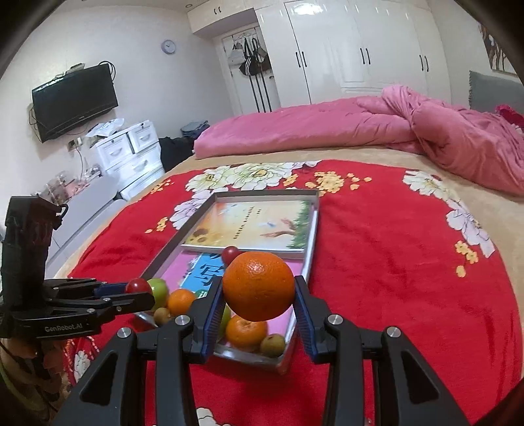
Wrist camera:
Since the orange at (257, 281) won't move, the red fruit at (137, 284) must go to the right in the image to meet it.
Pushing the red fruit at (137, 284) to the orange at (257, 281) moves it, in depth from the camera, closer
